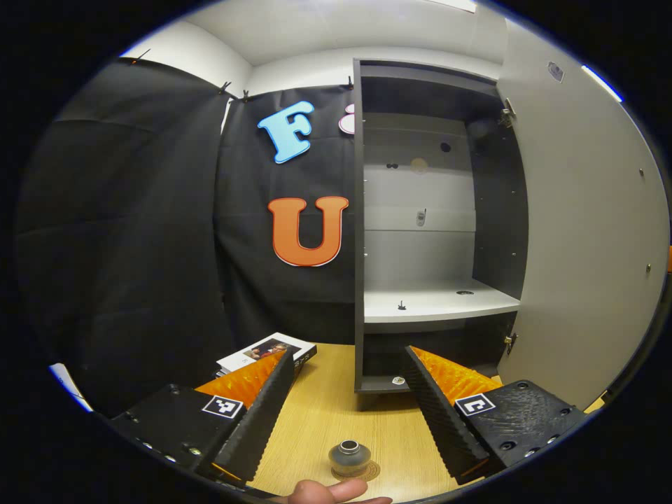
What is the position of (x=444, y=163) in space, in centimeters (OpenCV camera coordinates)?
(32.6, -30.9, 57.4)

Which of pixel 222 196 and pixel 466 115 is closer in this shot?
pixel 466 115

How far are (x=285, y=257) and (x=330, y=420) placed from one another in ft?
2.09

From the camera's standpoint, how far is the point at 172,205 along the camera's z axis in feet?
2.08

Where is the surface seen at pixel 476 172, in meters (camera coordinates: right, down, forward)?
(0.416, -0.275, 0.538)

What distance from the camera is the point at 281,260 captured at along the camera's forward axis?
0.83 meters

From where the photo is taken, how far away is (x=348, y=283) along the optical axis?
799 mm

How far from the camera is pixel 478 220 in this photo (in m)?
0.56

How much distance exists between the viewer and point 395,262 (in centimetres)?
61.4

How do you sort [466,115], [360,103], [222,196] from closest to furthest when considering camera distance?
[360,103] → [466,115] → [222,196]

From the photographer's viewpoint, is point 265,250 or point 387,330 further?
point 265,250

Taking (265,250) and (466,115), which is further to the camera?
(265,250)

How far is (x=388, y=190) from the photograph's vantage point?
1.970 ft

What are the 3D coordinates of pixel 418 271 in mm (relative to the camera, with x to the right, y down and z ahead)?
(235, 65, 608)

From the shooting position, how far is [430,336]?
1.907 feet

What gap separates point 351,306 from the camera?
2.626 feet

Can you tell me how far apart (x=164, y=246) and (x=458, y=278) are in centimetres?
97.3

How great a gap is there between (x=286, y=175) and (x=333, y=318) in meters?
0.66

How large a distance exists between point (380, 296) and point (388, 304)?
0.06 meters

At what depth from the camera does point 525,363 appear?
0.27 m

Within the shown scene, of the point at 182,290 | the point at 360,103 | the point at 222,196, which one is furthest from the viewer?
the point at 222,196

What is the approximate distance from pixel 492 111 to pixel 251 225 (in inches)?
36.42

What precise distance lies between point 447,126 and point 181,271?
1.09m
